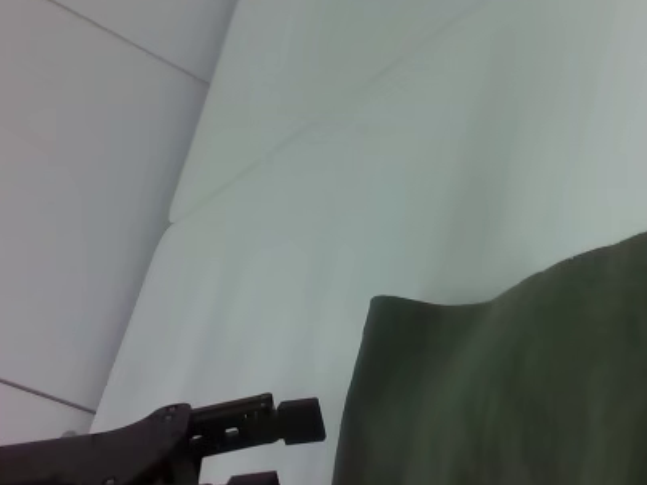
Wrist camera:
Which is farther away in this picture, the point at x=630, y=399 or the point at x=23, y=349?
Answer: The point at x=23, y=349.
Which of the point at x=455, y=466 or the point at x=263, y=424 is the shorter distance from the camera?
Answer: The point at x=455, y=466.
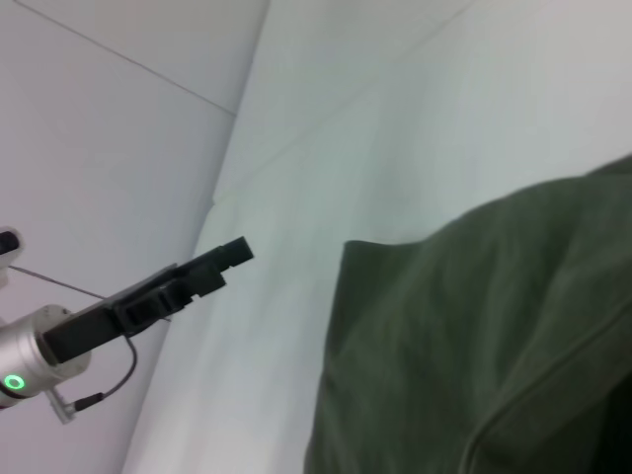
Which is farther away in this picture, the point at x=160, y=309 or the point at x=391, y=27?
Answer: The point at x=391, y=27.
Which of the point at x=526, y=286 or the point at x=507, y=142 is the shorter distance from the camera?
Answer: The point at x=526, y=286.
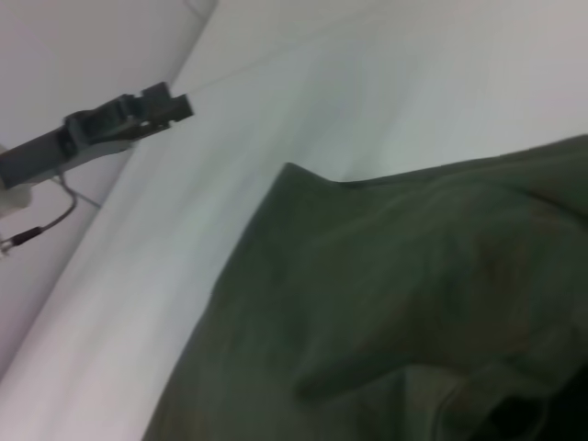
Which is farther away in this picture, the point at x=469, y=232 or the point at x=86, y=367?
Answer: The point at x=86, y=367.
Which of the point at x=397, y=80 or the point at x=465, y=130 is the shorter distance from the camera?
Answer: The point at x=465, y=130.
